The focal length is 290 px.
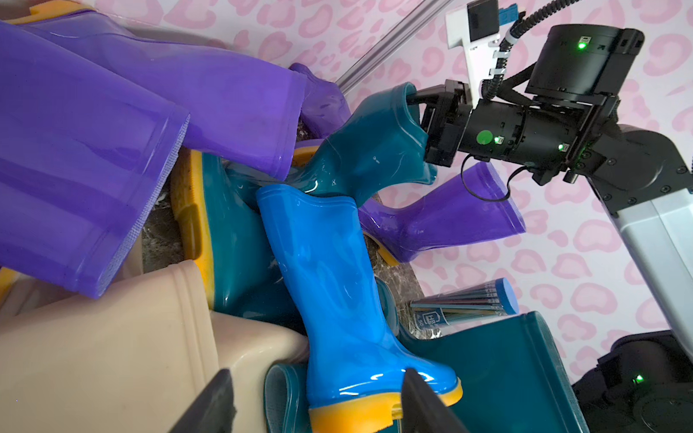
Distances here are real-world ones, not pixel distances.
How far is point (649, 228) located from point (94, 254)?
1.515 feet

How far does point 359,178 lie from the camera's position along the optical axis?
1.348 ft

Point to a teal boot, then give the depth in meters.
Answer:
(369,150), 0.377 meters

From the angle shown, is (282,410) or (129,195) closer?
(129,195)

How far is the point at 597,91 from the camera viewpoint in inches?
11.59

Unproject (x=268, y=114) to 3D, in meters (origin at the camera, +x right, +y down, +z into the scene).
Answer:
(-0.090, -0.109, 0.323)

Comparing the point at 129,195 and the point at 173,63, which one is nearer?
the point at 129,195

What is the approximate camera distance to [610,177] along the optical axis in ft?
0.97

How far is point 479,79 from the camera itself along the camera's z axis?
1.031 feet

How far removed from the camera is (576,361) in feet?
2.39

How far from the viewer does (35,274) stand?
0.484 feet

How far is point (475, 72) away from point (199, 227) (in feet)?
1.05

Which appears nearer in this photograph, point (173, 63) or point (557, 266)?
point (173, 63)

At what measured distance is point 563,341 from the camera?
28.78 inches

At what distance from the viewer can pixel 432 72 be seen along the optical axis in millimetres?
721

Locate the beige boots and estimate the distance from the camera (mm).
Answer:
(68,363), 148 mm

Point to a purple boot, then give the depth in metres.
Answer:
(225, 96), 0.300 metres

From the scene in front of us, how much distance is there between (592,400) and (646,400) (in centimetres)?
5.6

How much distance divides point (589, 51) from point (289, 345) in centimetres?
37.5

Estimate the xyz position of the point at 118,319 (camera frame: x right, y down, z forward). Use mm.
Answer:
(-147, 62, 170)
